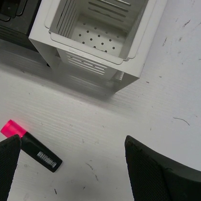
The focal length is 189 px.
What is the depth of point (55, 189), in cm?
30.4
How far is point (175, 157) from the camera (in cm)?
30.0
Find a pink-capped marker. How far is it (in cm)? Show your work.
Position in the image: (29, 144)
Edges: (4, 124), (58, 167)
Span in pixels = sqrt((58 - 4)**2 + (167 - 124)**2) = 69 px
Actual span ~ 10.5 cm
Distance from the camera = focal length * actual span / span in pixels = 189 * 10.5 / 69 = 28.8 cm
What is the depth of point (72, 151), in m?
0.301
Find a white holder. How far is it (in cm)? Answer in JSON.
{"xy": [84, 53], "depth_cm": 16.6}
